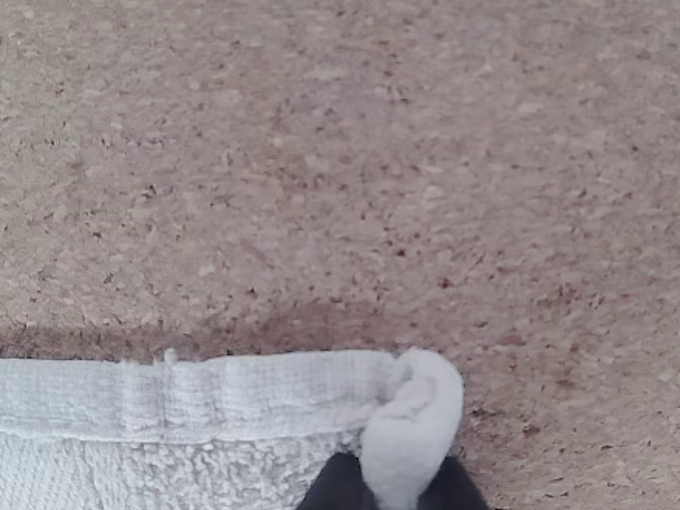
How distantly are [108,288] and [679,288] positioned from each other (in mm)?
70

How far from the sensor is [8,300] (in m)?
0.104

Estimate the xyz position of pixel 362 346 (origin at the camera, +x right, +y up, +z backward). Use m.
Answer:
(0.003, -0.011, -0.101)

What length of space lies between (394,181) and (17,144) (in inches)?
1.91

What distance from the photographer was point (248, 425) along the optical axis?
10.0 cm

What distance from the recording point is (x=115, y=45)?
9.7 cm

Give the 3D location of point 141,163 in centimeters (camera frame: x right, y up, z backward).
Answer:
(-2.4, 1.1, -9.9)

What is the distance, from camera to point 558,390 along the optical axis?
9.9 centimetres

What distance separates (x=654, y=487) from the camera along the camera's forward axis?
0.101m

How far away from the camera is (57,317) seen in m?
0.104

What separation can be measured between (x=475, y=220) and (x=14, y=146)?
59mm

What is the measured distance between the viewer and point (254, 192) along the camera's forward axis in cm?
9.9

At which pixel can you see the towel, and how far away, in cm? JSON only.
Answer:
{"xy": [244, 399], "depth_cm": 10.0}

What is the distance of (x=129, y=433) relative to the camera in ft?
0.336
